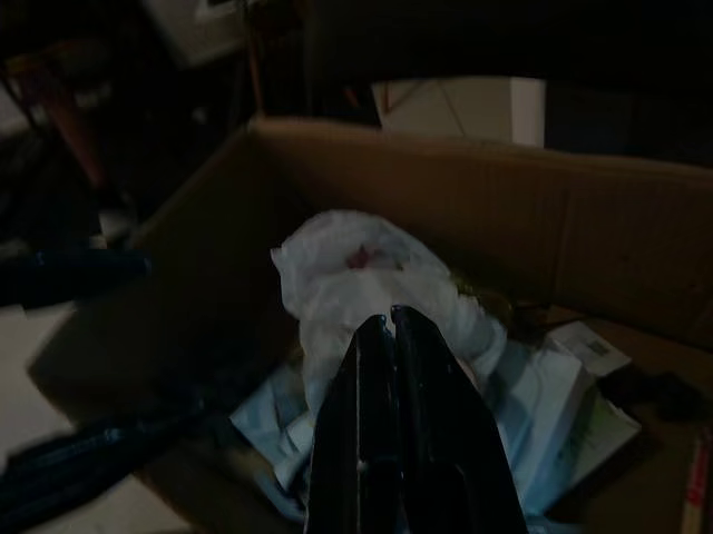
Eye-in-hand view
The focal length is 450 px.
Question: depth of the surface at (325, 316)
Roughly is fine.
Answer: About 34 centimetres.

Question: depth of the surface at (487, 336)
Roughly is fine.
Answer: About 31 centimetres.

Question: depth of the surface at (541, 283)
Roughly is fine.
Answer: About 39 centimetres.

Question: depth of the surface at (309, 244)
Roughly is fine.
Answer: About 37 centimetres.

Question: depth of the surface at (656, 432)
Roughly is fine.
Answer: About 32 centimetres.

